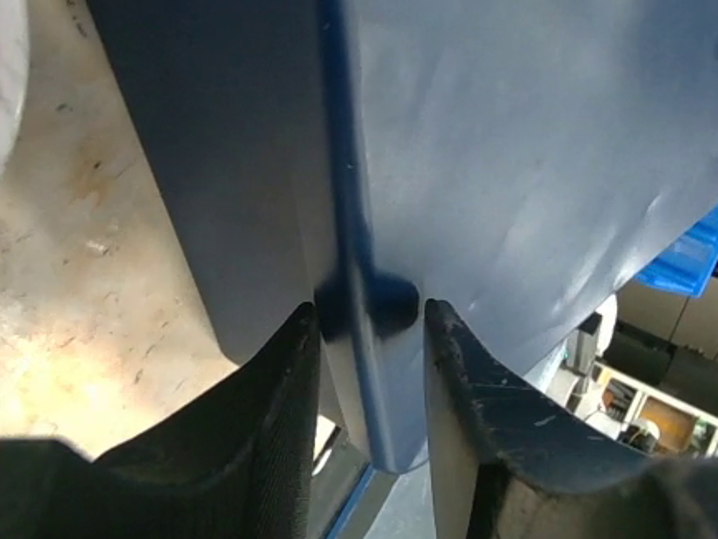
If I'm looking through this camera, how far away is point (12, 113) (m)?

roughly 0.100 m

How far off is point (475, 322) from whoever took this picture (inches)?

roughly 6.9 in

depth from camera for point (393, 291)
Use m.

roughly 0.136 m

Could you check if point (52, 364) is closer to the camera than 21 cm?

yes

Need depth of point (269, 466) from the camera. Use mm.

roughly 77 mm

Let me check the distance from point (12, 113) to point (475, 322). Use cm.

roughly 11.3 cm

